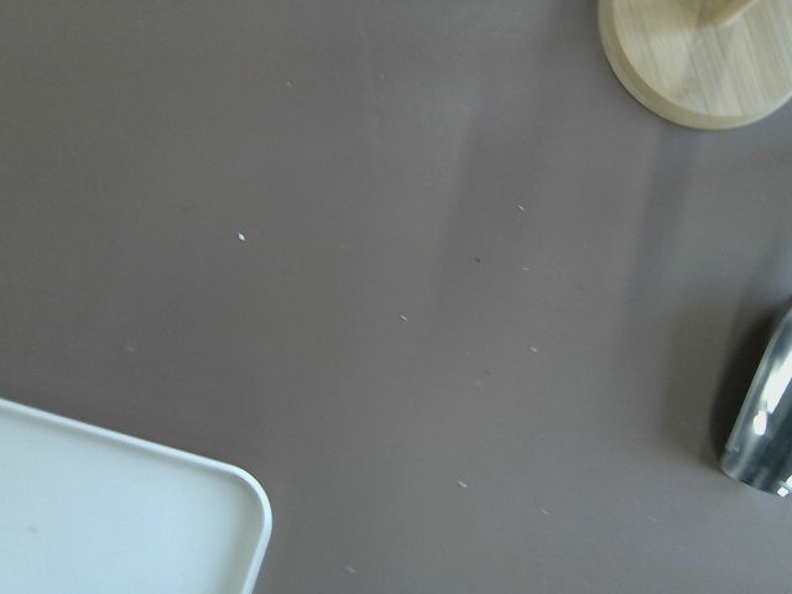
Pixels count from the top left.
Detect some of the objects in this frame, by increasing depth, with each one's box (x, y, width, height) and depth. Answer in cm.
- white plastic tray: [0, 400, 271, 194]; 34.4 cm
- shiny metal cup: [721, 309, 71, 187]; 35.4 cm
- round wooden stand: [599, 0, 193, 130]; 36.7 cm

